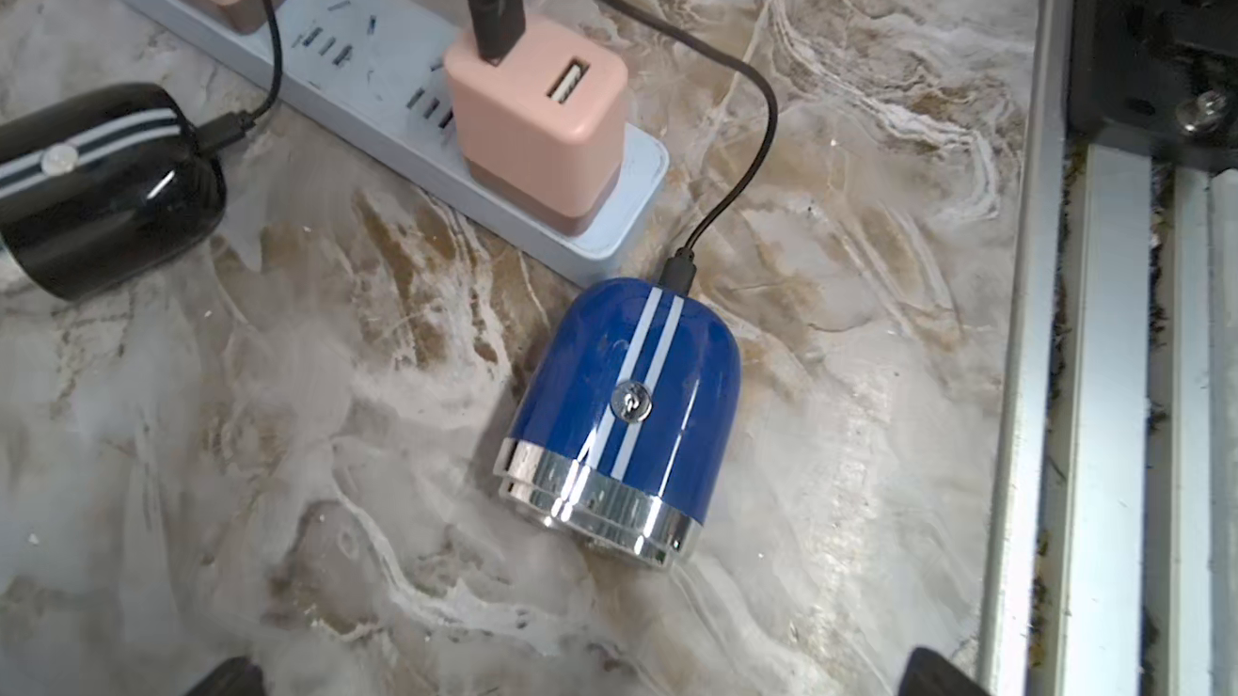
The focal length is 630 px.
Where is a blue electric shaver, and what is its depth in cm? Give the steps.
Position in the image: (619, 435)
Edge pixels: (581, 536), (678, 295)
Apparent span = √((678 - 581)² + (536 - 295)²) = 260 px
True span ≈ 6.4 cm
Depth = focal length × true span / apparent span = 630 × 6.4 / 260 = 15.5 cm
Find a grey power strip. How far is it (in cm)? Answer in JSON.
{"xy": [361, 42], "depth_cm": 20.4}
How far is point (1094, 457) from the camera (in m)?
0.19
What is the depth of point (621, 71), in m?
0.15
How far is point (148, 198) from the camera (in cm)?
18.7
